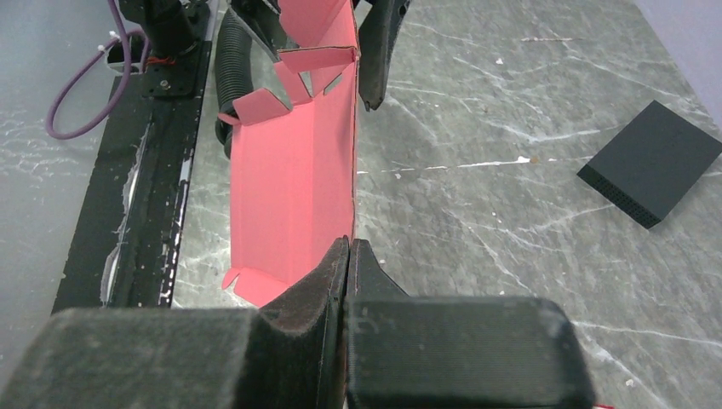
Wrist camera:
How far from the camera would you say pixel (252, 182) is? It's roughly 28.0 cm from the lens.
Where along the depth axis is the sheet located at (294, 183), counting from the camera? The camera is 24.2 cm from the sheet located at (294, 183).
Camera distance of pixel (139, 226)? 42.0 cm.
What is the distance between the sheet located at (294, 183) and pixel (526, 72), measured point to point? My estimate is 45.3 cm.
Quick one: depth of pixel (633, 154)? It's about 44.7 cm away.
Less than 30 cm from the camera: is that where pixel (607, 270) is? no
